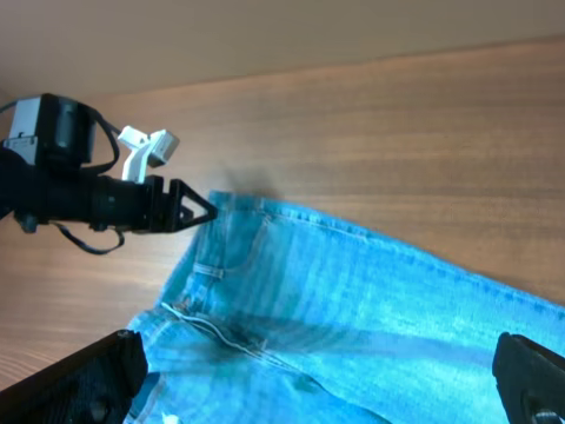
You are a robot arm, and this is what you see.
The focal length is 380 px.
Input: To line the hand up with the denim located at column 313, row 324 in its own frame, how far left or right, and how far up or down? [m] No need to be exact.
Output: 0.01m left, 0.25m down
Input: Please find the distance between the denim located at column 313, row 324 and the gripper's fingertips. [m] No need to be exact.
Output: 0.39m
